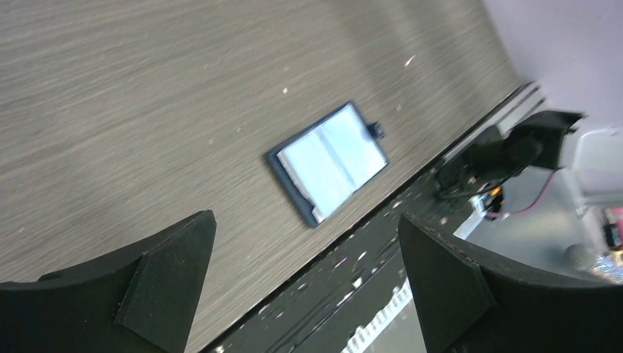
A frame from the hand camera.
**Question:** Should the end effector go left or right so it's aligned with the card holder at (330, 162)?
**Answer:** right

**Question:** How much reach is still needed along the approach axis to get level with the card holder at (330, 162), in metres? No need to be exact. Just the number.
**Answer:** 0.18

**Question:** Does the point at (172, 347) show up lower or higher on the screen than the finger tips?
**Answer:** lower

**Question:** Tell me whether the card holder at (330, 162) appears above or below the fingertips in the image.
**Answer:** above

